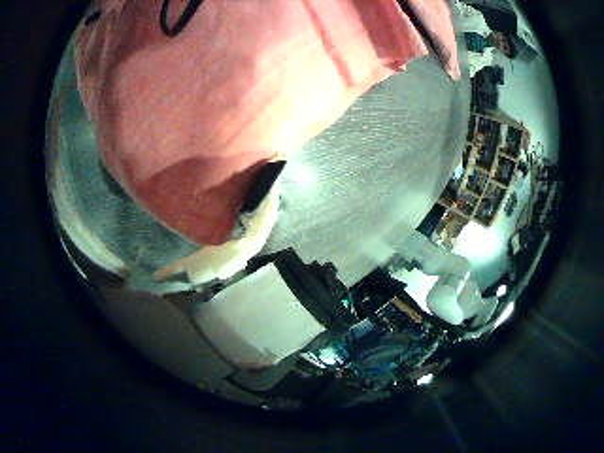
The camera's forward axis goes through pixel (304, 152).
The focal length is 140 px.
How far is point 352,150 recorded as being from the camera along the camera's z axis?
82 millimetres

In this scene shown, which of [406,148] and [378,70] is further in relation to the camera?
[406,148]

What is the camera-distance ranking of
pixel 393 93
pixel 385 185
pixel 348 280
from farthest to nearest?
pixel 348 280
pixel 385 185
pixel 393 93

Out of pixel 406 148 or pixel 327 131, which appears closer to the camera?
pixel 327 131

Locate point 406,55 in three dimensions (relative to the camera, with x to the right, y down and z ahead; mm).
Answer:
(50, -47, 51)

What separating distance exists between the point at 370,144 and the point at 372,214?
0.071 m

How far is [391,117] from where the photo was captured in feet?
0.300

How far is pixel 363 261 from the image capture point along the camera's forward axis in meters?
0.155

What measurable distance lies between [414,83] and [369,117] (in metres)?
0.070

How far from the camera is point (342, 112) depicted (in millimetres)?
68

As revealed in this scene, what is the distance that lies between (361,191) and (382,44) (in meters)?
0.093

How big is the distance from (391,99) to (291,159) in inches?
3.18

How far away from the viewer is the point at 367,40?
5.6cm

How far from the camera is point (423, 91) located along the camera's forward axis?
10.7cm

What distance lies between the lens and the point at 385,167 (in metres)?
0.104

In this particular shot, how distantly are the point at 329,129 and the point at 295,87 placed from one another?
0.027 metres

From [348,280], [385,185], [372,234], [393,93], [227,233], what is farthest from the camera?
[348,280]

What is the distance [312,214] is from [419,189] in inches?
7.32

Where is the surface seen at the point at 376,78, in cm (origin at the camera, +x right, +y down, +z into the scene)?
(4.1, -4.2, 7.0)

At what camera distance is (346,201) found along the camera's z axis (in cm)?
9.3

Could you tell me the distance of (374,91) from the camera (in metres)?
0.078

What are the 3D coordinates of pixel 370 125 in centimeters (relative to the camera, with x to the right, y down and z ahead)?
(4.2, -1.7, 8.3)

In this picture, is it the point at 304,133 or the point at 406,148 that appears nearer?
the point at 304,133
